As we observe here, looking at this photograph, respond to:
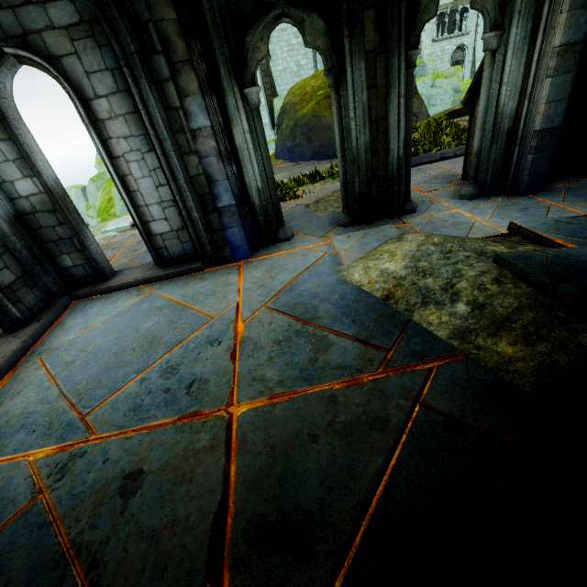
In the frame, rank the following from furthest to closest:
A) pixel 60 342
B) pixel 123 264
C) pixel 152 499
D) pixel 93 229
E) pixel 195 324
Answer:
1. pixel 93 229
2. pixel 123 264
3. pixel 60 342
4. pixel 195 324
5. pixel 152 499

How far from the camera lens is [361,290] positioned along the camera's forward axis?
11.3 feet

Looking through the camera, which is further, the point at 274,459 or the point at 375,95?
the point at 375,95

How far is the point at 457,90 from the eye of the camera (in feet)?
76.0

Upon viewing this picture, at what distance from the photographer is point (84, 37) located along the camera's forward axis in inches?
127

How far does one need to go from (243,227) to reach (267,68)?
2408cm

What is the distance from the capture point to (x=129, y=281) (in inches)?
181

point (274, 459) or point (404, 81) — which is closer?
point (274, 459)

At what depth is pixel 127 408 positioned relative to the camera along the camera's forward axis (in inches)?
104

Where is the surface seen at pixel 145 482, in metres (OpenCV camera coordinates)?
(-1.03, 1.32, 2.05)

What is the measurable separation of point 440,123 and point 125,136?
982 centimetres

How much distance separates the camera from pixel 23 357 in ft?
11.9

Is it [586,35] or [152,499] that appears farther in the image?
[586,35]

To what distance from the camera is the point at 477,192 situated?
5.00 meters

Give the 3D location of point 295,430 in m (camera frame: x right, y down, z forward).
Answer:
(0.02, 1.01, 2.15)

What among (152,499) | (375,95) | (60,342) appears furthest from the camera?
(375,95)

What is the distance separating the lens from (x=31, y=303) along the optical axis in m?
4.14

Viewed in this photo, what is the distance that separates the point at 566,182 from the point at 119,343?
7.13m

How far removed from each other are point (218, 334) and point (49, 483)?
5.74ft

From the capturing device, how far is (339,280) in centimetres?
371

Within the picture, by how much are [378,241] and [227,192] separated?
91.0 inches

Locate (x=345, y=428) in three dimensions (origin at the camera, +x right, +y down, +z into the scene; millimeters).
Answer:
(370, 965, 2094)

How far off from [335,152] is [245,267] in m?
9.78
